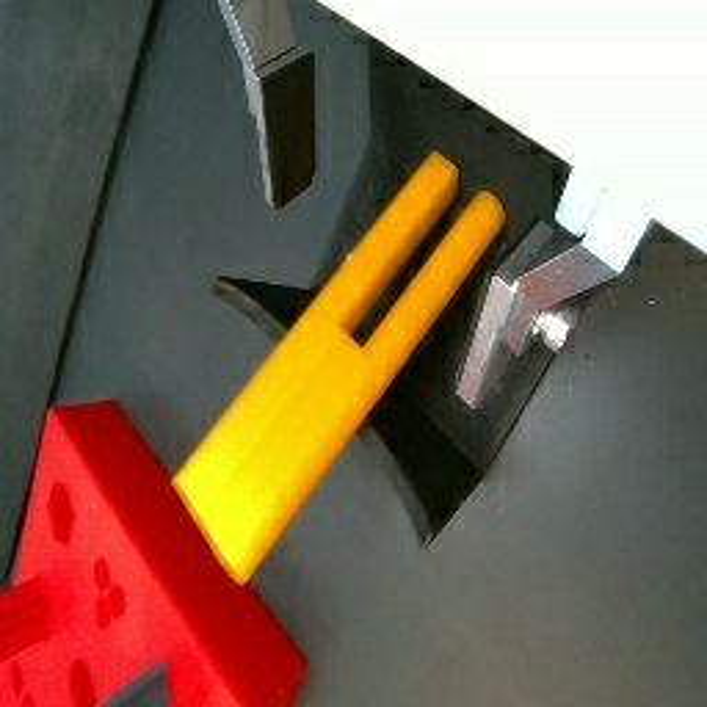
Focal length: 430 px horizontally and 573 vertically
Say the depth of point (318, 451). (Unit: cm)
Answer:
15.6 centimeters
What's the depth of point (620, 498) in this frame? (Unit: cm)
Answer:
17.7 centimeters
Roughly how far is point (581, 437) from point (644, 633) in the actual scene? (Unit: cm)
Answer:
6.3 centimeters
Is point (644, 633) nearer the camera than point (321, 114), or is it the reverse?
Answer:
point (644, 633)
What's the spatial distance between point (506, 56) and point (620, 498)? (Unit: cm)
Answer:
16.0 centimeters
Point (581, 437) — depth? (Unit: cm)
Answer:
18.4 centimeters
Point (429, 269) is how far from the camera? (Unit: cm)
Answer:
17.4 centimeters
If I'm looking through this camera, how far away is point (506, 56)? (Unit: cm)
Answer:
7.0 centimeters
